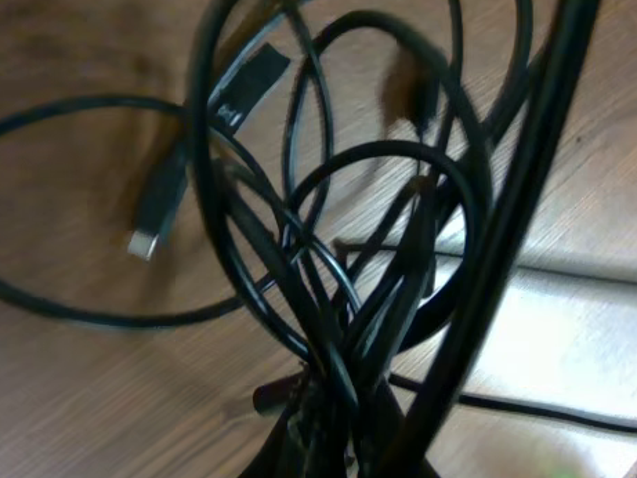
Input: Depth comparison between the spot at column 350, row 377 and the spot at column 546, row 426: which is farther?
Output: The spot at column 546, row 426
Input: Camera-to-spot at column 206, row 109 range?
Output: 5.8 inches
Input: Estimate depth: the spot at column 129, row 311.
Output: 6.1 inches
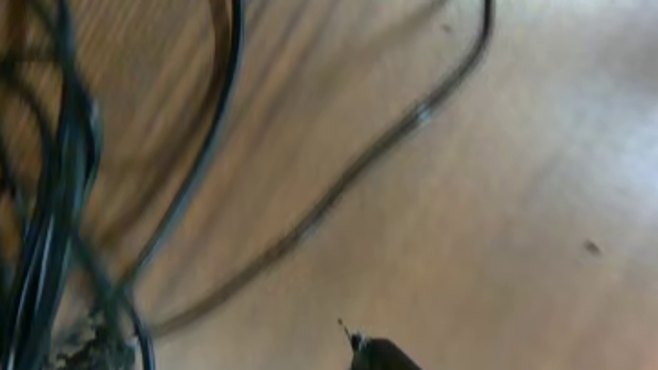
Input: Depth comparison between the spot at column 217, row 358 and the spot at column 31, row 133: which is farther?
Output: The spot at column 217, row 358
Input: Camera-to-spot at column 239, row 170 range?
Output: 7.1 inches
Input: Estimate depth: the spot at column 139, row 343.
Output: 7.1 inches
